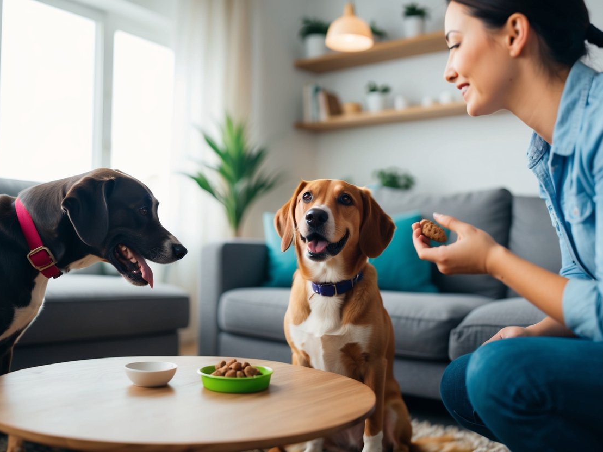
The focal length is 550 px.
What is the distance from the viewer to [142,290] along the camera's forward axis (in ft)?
8.28

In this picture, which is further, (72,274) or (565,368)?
(72,274)

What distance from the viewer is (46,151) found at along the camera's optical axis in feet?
12.2

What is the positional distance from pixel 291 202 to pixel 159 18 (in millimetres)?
2908

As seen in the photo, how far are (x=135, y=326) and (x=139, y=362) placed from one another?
1.37 metres

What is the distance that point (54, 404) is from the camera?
0.94m

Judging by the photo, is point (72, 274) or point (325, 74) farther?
point (325, 74)

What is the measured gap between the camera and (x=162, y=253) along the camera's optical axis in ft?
5.06

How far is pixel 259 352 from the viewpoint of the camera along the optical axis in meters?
2.70

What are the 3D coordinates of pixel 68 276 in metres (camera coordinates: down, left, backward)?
(0.25, 1.15, -2.71)

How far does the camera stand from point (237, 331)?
9.11ft

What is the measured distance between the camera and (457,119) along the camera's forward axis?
438cm

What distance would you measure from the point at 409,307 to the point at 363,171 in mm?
2697

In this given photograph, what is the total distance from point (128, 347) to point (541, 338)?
1938mm

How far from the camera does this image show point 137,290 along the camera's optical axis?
8.17ft

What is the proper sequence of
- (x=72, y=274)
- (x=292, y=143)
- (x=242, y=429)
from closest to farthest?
(x=242, y=429), (x=72, y=274), (x=292, y=143)

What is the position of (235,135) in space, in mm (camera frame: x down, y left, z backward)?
(-664, 480, -4008)

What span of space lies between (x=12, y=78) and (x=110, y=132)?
72 cm

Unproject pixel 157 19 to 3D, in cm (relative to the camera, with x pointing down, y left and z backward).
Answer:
(-155, 107, -411)

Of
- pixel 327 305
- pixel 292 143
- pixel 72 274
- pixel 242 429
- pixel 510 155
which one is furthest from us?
pixel 292 143

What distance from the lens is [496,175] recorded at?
420cm

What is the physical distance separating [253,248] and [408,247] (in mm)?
851

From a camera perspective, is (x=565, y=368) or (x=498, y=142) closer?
(x=565, y=368)
